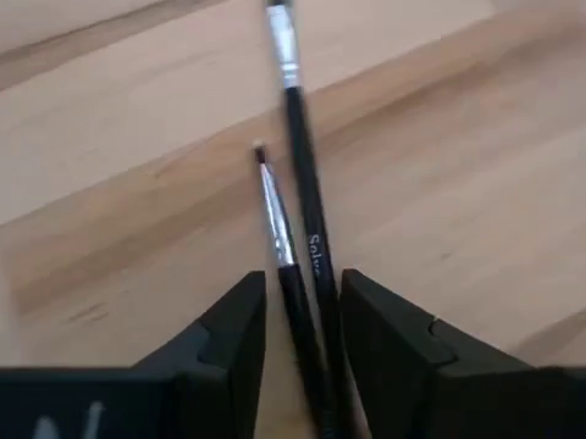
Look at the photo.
What's the range from the camera to the longer brush located at (298, 135)? No need to be exact. Use a full sentence.
Answer:
As far as I can tell, the longer brush located at (298, 135) is 5 inches from the camera.
In this image, which is closer: the spot at pixel (354, 311) or the spot at pixel (100, 253)? Use a full sentence.
Answer:
Checking the spot at pixel (354, 311) against the spot at pixel (100, 253), the one with less depth is the spot at pixel (354, 311).
whether the spot at pixel (23, 392) is farther from the viewer than the thin brush located at (276, 226)
(Y/N)
Answer:
N
Work out how far the spot at pixel (16, 284) is from the camera's viewpoint. No need to be exact. Use a full sentence.
Answer:
Looking through the camera, the spot at pixel (16, 284) is about 4 inches away.
